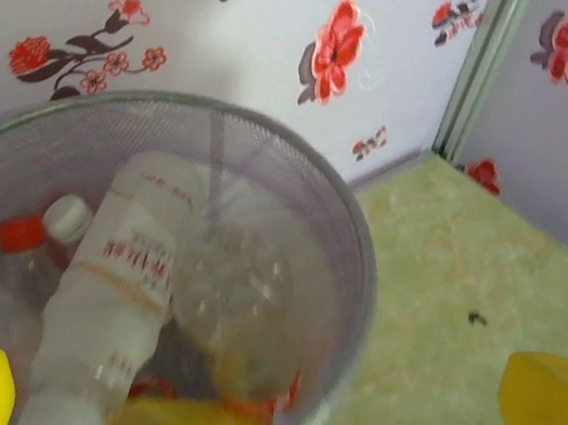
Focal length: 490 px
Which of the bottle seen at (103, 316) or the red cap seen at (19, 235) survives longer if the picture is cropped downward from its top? the bottle
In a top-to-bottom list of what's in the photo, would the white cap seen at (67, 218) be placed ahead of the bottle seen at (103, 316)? yes
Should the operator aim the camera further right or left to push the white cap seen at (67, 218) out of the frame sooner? right
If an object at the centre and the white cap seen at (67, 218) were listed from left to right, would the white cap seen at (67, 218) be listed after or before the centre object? before
